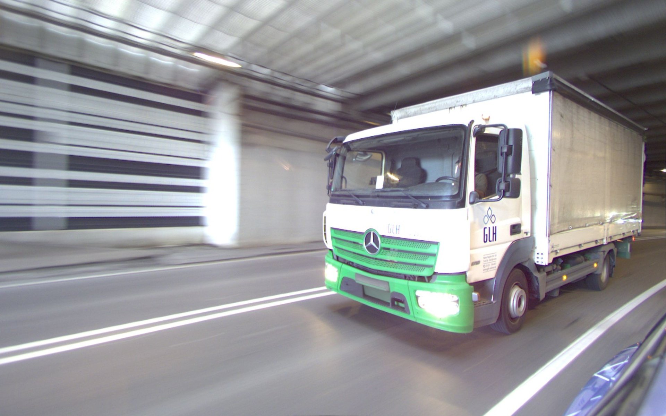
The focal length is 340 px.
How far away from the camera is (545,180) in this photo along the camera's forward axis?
4.33m

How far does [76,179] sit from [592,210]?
1091 cm

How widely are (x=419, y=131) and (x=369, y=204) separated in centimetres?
108

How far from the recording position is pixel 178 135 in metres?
10.4

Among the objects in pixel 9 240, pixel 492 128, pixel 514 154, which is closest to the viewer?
pixel 492 128

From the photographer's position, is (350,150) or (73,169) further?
(73,169)

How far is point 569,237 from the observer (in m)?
4.55

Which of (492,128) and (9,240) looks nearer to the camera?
(492,128)

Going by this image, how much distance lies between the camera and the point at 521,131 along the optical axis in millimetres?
3543

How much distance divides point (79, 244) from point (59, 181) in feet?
5.20

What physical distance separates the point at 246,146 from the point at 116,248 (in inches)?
165

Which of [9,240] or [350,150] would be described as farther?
[9,240]

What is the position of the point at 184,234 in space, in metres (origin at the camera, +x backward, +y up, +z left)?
(-10.52, -0.90, 4.39)

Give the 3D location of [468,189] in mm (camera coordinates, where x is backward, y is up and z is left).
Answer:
(-3500, 144, -1417)

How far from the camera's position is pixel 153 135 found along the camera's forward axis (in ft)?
32.5

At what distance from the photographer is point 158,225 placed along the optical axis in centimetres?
1000

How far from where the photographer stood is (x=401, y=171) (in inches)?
230

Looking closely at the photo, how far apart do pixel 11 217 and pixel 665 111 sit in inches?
811

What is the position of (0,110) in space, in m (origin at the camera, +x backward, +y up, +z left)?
(-7.77, 2.03, 7.40)

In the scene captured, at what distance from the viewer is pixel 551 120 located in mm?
4284

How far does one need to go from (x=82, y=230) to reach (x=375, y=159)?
25.7ft

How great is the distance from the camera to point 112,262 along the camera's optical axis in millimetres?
7790

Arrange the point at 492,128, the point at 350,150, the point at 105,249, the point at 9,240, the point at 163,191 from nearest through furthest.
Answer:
the point at 492,128
the point at 350,150
the point at 9,240
the point at 105,249
the point at 163,191
